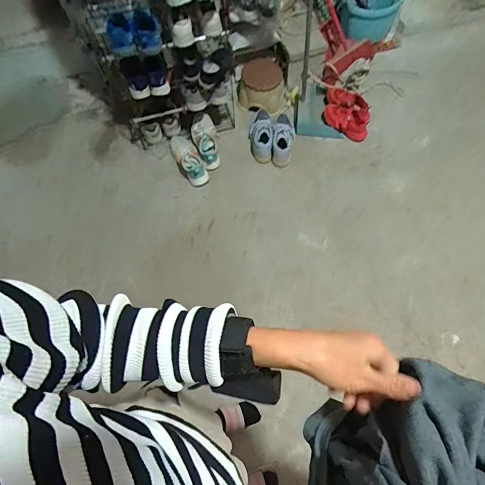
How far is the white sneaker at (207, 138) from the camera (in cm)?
156.7
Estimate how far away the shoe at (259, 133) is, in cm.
159.5
